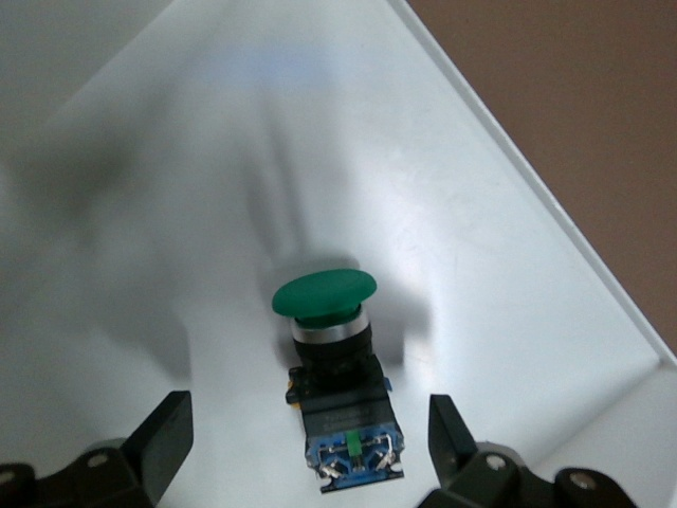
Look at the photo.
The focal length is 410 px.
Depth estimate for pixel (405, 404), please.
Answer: 18.1 centimetres
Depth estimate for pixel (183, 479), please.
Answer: 17.9 centimetres
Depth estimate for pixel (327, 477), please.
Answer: 15.3 centimetres
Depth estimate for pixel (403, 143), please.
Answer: 16.4 centimetres
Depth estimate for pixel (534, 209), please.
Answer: 17.3 centimetres
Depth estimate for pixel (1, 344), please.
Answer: 16.6 centimetres
